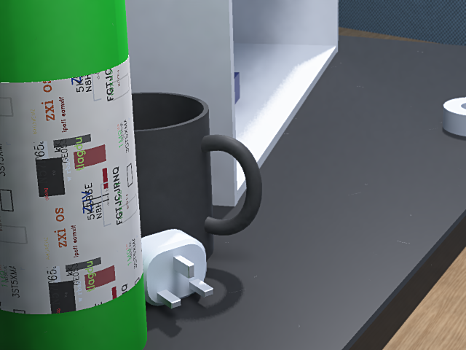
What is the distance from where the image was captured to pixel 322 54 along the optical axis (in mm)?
1106

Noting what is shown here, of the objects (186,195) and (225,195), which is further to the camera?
(225,195)

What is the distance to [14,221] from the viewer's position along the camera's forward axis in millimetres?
448

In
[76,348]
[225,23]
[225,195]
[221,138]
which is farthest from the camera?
[225,195]

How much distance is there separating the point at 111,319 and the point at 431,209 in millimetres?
288

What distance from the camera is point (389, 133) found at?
846mm

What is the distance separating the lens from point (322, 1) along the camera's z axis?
113.2 centimetres

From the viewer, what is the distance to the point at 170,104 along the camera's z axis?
2.076ft

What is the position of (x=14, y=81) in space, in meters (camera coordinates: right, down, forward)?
(-0.097, -0.041, 0.424)

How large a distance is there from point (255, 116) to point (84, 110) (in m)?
0.45

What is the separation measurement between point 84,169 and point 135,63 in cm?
24.2

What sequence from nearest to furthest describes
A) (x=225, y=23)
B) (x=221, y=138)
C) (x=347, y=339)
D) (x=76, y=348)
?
(x=76, y=348) → (x=347, y=339) → (x=221, y=138) → (x=225, y=23)

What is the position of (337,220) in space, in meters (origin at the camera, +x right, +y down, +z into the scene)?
(0.073, 0.032, 0.665)

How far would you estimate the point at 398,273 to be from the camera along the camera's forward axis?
1.917 feet

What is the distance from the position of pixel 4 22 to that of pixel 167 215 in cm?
19.4

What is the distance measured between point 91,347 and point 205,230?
14.6 cm

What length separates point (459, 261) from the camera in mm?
2330

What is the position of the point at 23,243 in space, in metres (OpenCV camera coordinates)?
(-0.099, 0.032, 0.451)

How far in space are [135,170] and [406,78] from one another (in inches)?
23.65

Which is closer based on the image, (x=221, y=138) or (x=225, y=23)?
(x=221, y=138)

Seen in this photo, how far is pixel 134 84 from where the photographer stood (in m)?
0.68

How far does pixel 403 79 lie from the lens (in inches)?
40.16
